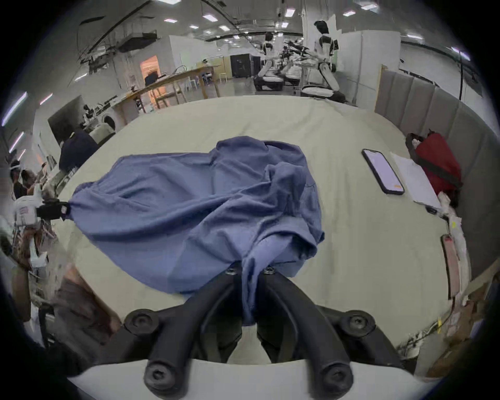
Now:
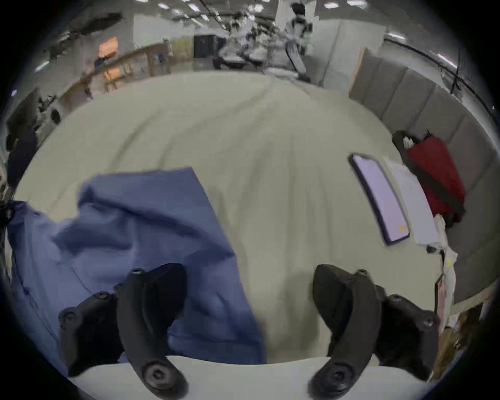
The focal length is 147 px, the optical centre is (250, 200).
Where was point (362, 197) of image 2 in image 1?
[367, 168]
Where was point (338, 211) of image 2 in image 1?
[352, 170]
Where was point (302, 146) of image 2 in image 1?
[334, 145]
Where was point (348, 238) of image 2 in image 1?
[357, 180]
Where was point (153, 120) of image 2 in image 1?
[249, 130]
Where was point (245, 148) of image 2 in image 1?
[306, 145]
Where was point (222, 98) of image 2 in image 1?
[285, 120]
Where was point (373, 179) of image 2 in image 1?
[376, 160]
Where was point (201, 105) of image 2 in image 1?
[275, 124]
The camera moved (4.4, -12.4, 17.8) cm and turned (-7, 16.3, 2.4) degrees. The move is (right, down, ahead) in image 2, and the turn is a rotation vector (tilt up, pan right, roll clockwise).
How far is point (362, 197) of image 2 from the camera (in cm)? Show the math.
Same point in image 1: (367, 168)
Lens distortion: too large to triangulate
Depth ≈ 16.2 cm
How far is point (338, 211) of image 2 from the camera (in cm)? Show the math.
Same point in image 1: (352, 170)
Lens distortion: too large to triangulate
Depth ≈ 14.4 cm
